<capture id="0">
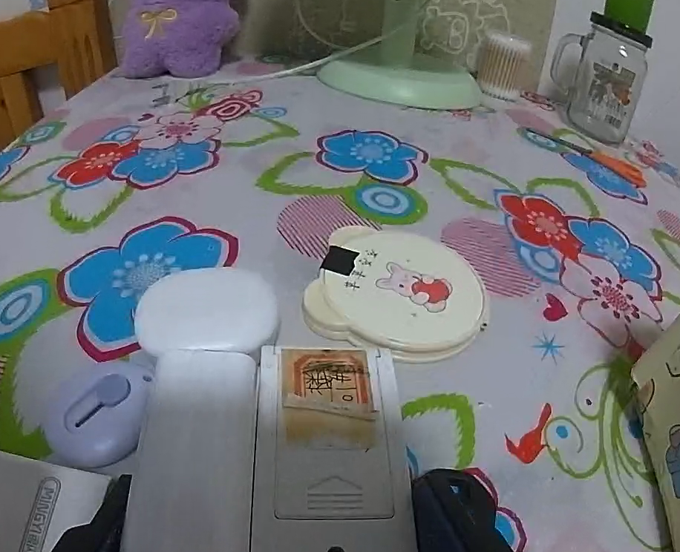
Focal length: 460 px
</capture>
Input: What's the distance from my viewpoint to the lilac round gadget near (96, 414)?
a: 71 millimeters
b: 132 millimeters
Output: b
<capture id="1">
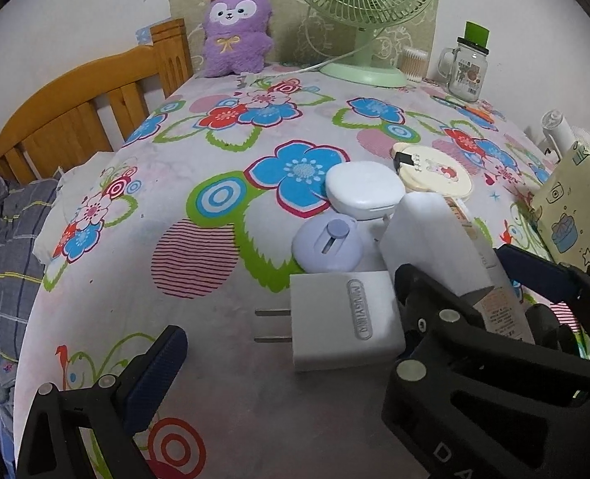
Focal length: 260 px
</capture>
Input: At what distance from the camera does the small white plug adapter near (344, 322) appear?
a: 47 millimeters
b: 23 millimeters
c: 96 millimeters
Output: c
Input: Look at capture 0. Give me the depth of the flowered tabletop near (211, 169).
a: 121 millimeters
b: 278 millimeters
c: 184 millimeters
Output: b
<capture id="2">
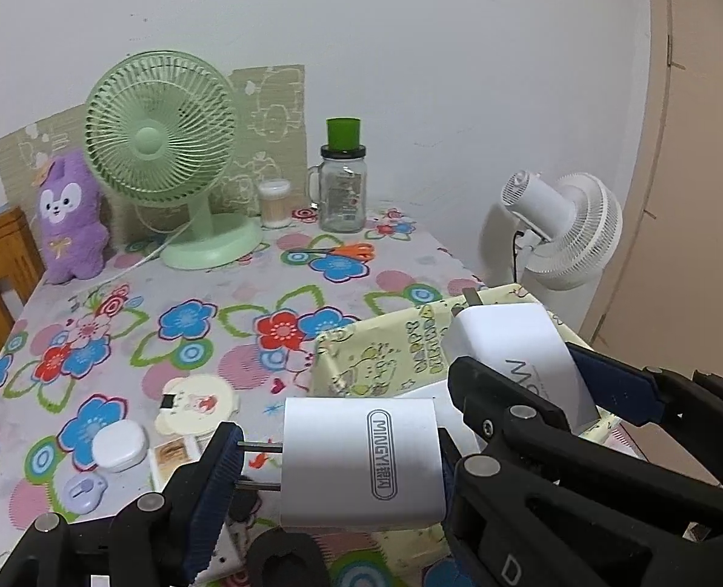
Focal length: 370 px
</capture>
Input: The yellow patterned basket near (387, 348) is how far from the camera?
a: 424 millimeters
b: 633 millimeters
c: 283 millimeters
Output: c
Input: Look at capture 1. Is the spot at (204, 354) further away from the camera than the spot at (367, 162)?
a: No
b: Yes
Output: a
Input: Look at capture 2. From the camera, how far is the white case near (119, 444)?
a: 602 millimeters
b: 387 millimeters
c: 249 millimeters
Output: c
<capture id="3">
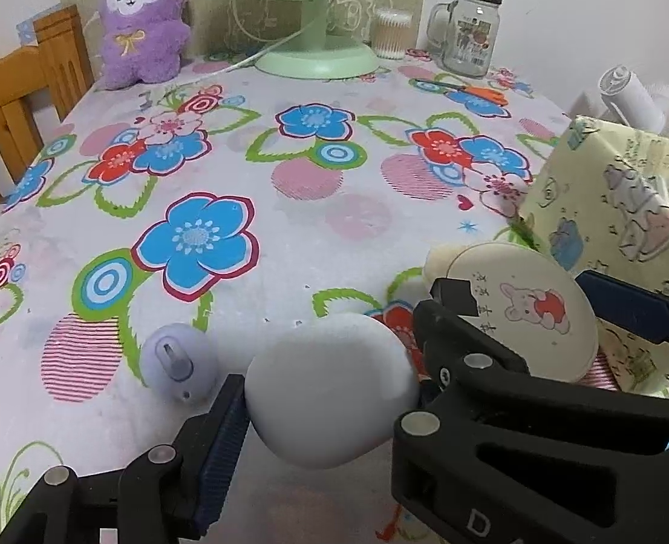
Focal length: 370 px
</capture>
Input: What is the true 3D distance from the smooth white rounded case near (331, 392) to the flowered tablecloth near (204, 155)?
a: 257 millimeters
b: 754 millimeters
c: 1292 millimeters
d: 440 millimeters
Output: a
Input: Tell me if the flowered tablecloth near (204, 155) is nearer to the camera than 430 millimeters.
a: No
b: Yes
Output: b
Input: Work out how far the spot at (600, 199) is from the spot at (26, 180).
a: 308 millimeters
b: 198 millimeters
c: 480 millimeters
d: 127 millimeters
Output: c
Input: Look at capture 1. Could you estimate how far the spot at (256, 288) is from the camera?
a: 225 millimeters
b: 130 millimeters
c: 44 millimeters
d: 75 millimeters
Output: b
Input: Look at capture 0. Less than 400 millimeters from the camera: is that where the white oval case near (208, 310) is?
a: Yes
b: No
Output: a
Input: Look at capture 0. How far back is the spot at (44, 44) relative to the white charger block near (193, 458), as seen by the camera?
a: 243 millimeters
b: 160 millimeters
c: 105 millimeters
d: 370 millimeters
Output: d
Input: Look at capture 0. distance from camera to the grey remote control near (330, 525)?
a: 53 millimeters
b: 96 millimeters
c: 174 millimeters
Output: b
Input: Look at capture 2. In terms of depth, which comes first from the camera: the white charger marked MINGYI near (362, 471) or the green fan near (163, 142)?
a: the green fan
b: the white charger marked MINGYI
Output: b
